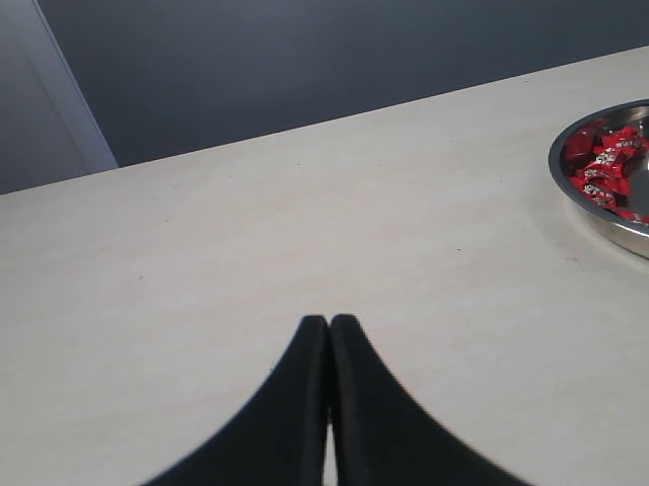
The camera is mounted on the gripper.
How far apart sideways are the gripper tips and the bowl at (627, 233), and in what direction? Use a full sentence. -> The lateral move that lines the hand up with the bowl is 8.4 inches right.
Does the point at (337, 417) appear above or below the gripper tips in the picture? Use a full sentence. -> In the picture, the point at (337, 417) is below the gripper tips.
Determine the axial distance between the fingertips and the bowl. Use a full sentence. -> The bowl lies ahead of the gripper tips, along the gripper axis, by 9.0 inches.
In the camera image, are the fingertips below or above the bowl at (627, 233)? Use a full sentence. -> The fingertips appear below the bowl at (627, 233) in the camera image.
